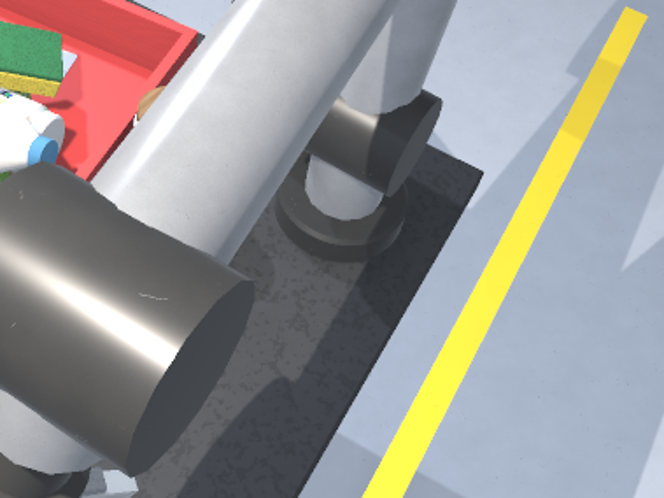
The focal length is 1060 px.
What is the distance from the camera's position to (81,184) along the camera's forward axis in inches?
18.09

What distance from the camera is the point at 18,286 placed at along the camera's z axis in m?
0.423

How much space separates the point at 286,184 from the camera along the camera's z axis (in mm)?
1025

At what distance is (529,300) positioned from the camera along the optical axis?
1.887 m

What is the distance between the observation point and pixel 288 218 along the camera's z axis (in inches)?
39.78

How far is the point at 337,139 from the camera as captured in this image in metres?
0.917
